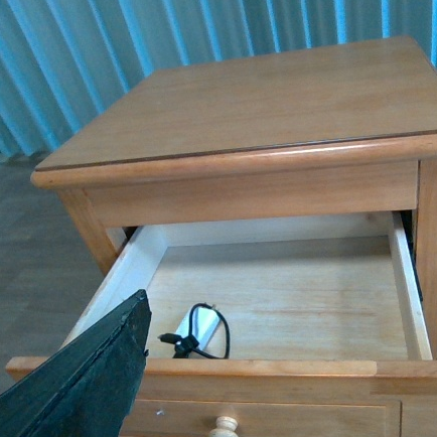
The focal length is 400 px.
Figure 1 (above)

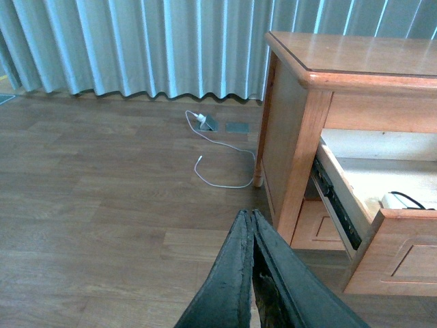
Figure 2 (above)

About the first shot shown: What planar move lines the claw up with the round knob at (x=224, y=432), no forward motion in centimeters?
4.9 centimetres to the left / 25.0 centimetres down

